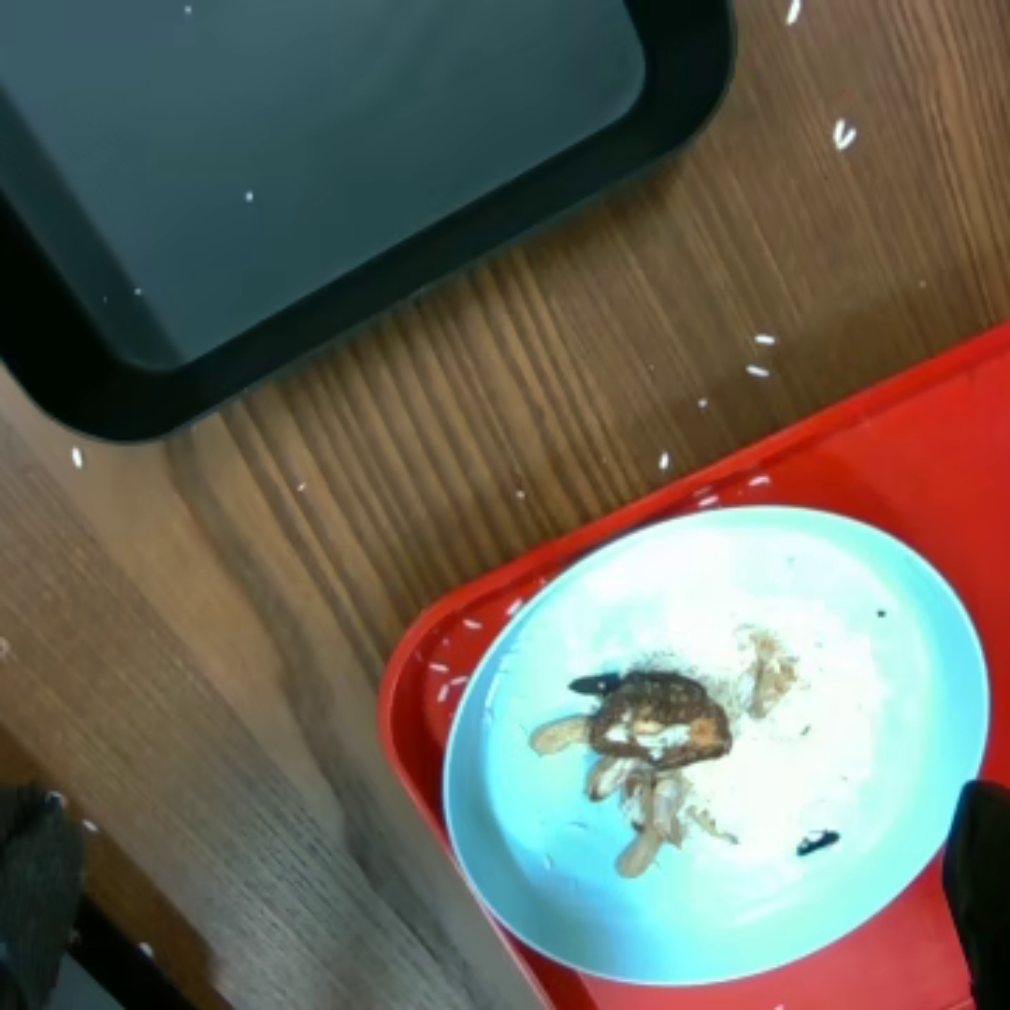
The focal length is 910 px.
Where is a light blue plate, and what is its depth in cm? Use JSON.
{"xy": [699, 924], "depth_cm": 33.6}
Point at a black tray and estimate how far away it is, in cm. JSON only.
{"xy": [127, 363], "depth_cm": 25.1}
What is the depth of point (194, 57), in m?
0.231
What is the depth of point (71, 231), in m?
0.240
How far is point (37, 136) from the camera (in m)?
0.232
